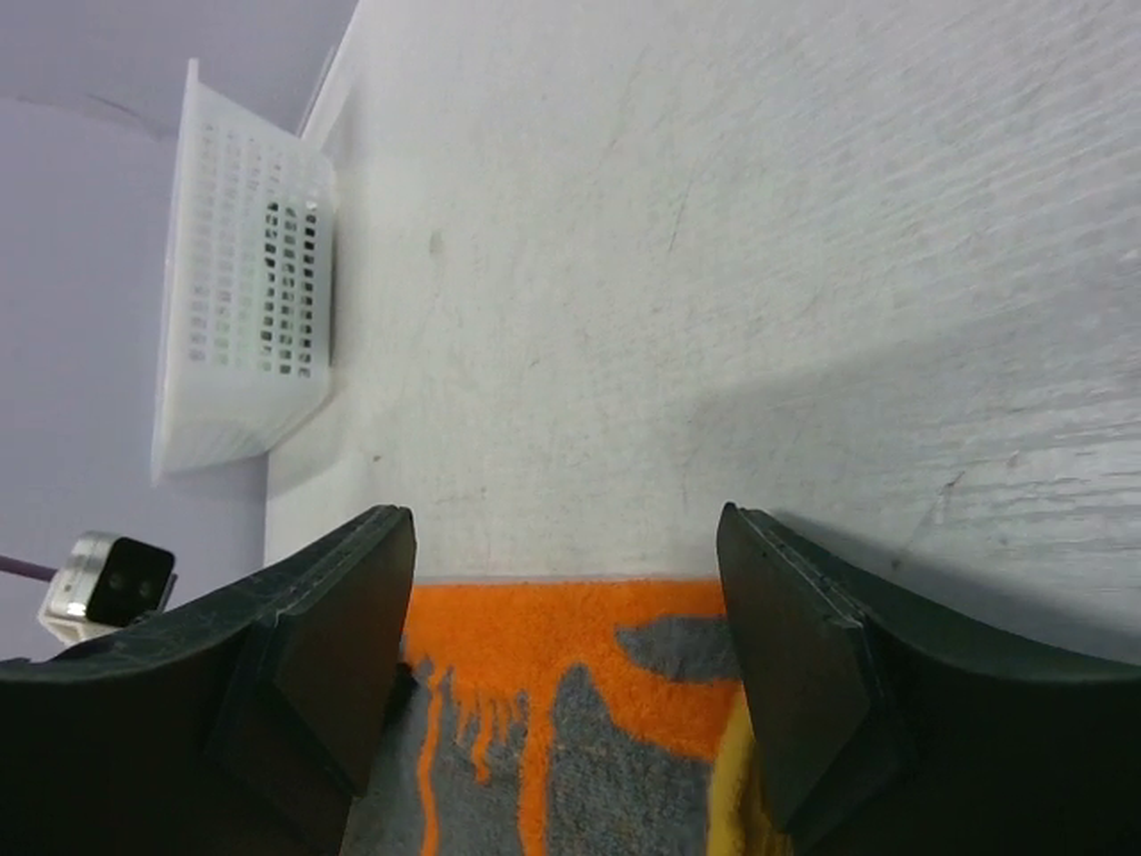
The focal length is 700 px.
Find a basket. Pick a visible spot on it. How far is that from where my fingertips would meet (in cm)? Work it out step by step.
Where the fingertips would meet: at (553, 514), depth ≈ 14.9 cm
Basket: at (243, 355), depth ≈ 45.3 cm
Ahead = object depth − fingertip depth = 45.3 − 14.9 = 30.4 cm
Right of the fingertips ≈ -20.7 cm
Down from the fingertips ≈ -6.4 cm
Total distance = √(ahead² + right² + down²) = √(30.4² + (-20.7)² + (-6.4)²) = 37.3 cm
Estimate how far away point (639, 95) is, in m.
0.20
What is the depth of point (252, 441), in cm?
59.2
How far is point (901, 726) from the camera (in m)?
0.07
